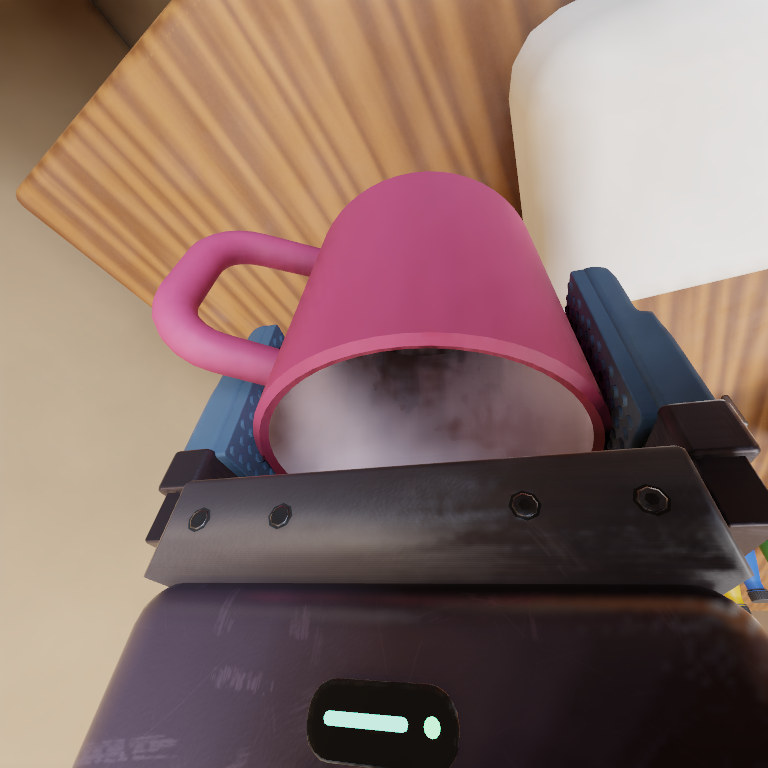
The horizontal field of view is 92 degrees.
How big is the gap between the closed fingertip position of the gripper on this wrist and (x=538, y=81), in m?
0.150

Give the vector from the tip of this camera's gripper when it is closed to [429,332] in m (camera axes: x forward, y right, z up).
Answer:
(-0.061, -0.005, -0.005)

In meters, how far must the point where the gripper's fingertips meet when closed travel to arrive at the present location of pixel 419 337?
0.061

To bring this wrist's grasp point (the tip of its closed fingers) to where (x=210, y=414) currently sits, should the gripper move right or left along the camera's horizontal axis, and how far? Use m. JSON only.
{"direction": "left", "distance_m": 0.061}

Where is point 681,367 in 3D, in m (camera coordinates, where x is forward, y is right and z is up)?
(0.075, 0.060, 0.003)

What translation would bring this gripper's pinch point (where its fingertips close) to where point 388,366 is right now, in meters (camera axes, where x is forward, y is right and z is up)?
(0.052, -0.011, -0.006)

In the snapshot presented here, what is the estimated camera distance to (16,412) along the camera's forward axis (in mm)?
481

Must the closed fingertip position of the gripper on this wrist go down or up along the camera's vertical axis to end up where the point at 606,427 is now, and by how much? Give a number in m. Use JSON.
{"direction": "down", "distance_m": 0.024}

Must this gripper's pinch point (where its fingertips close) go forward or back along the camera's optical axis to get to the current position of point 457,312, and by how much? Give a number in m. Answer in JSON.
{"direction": "back", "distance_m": 0.057}

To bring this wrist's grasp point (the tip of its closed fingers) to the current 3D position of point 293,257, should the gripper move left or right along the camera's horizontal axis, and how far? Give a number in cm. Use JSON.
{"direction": "left", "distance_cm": 4.5}

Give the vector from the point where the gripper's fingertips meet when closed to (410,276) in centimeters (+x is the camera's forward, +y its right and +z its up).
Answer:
(-4.8, -0.7, 0.9)

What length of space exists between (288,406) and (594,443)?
0.086 m

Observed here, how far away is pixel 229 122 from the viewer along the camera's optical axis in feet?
0.887

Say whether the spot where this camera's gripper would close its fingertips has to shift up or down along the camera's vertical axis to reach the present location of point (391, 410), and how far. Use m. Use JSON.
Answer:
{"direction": "down", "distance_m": 0.026}

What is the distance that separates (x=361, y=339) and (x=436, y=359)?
119mm

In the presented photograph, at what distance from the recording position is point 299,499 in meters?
0.070

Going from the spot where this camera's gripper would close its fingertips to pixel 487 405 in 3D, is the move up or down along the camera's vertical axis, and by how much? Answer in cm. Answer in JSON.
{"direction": "down", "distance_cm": 2.3}

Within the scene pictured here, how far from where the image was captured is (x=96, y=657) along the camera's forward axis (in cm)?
47.6

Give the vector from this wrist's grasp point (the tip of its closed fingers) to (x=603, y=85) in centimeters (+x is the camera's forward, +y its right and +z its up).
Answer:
(2.9, 8.1, 11.4)

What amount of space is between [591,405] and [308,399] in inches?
3.55
